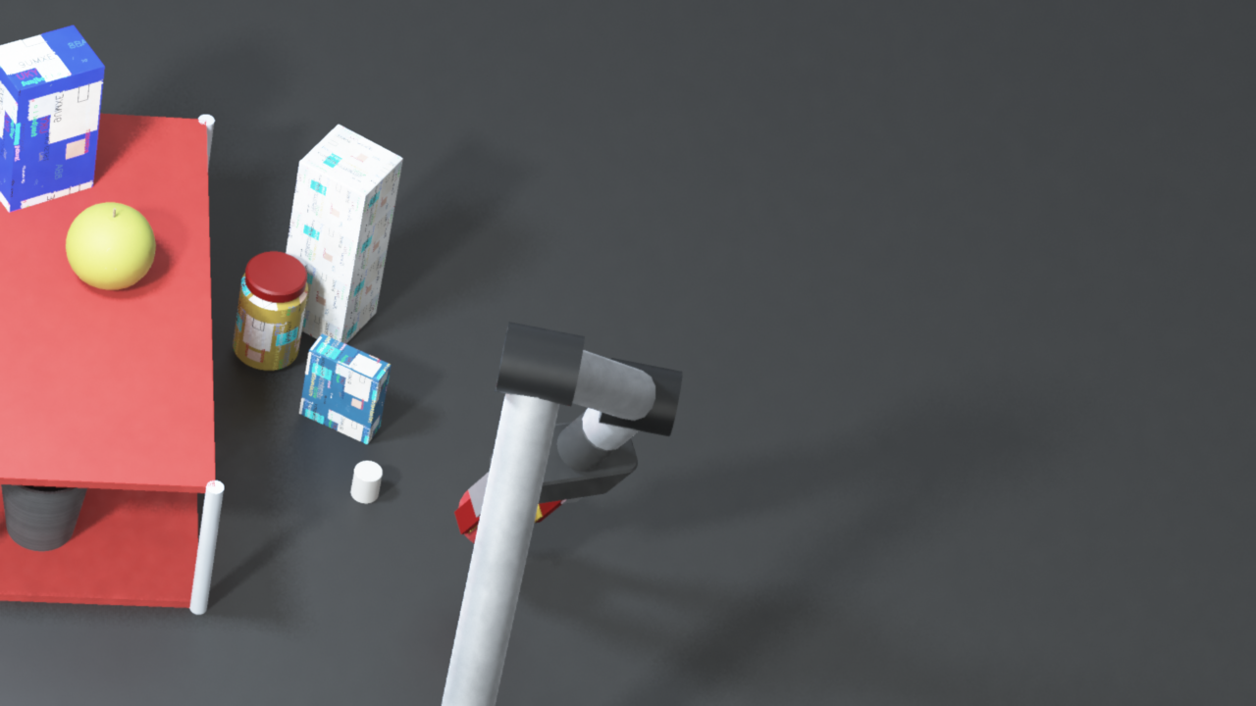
Pixel (x=253, y=49) sits 4.1 m from the camera.
Relative to the camera, the cylinder at pixel (x=366, y=481) sits at a depth of 3.7 m.
From the lens, the jar at pixel (x=271, y=311) is about 3.7 m away.
In the real scene, the jar at pixel (x=271, y=311) and the box at pixel (x=344, y=388) are separated by 0.1 m, point to point.
